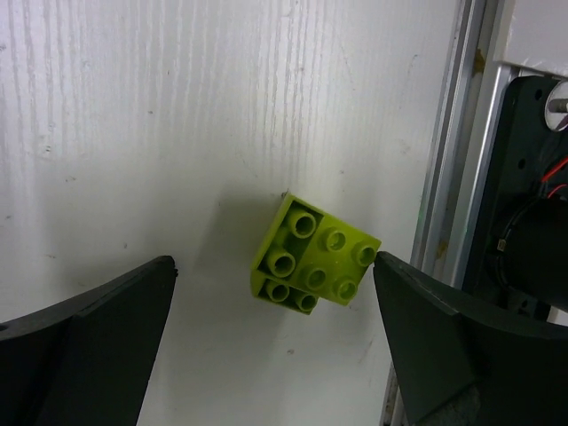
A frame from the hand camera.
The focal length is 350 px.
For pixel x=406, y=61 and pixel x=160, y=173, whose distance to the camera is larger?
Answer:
Pixel x=406, y=61 is deeper.
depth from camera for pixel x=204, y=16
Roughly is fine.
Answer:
0.13 meters.
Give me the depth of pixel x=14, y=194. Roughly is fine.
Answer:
That's 0.13 meters.
